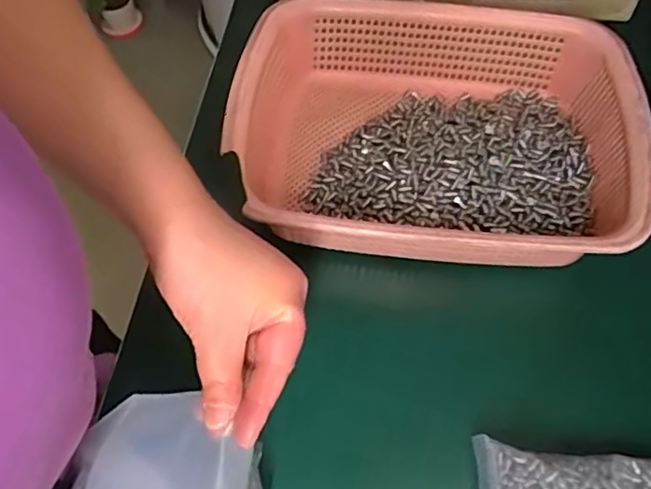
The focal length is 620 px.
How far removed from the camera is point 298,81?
21.45 inches

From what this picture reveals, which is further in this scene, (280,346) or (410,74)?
(410,74)

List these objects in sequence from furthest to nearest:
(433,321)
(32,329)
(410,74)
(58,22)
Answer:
(410,74), (433,321), (58,22), (32,329)

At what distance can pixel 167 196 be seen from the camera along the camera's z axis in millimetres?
292

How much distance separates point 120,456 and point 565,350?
12.51 inches

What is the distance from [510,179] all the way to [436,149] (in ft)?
0.196

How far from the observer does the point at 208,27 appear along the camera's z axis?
1.674 metres

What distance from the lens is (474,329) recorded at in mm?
477

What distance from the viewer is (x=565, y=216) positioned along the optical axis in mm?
458

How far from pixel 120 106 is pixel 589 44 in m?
0.377

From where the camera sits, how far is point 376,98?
0.542m

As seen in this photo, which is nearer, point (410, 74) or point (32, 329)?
point (32, 329)

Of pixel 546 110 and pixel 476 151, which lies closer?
pixel 476 151

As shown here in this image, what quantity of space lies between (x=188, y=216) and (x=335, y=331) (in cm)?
22.0

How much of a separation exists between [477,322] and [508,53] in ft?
0.736

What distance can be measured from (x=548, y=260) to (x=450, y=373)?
0.373 feet

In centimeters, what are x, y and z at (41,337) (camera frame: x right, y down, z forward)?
(-7.9, 2.6, 17.1)

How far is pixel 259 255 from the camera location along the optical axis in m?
0.310

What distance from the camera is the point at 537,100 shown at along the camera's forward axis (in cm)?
53.2

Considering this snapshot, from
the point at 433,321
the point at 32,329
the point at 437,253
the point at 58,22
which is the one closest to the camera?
the point at 32,329

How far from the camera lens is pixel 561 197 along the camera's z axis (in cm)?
45.9

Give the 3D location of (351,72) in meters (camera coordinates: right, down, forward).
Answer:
(0.023, -0.153, 0.551)

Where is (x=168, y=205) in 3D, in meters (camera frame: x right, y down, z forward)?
(-0.075, -0.019, 0.293)
